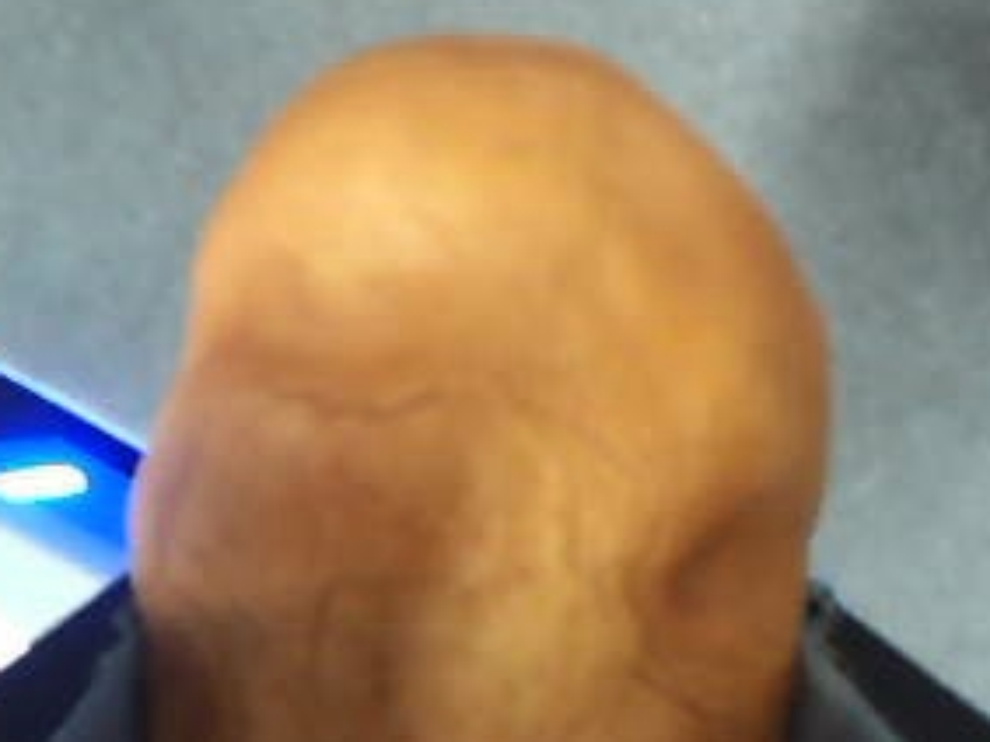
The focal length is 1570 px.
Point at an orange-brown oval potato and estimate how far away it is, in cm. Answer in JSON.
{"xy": [481, 481], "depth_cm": 10.2}
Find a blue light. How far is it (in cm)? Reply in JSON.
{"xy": [47, 488], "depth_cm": 32.1}
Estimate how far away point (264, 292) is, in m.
0.110
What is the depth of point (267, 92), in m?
0.312
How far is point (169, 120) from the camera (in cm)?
31.4
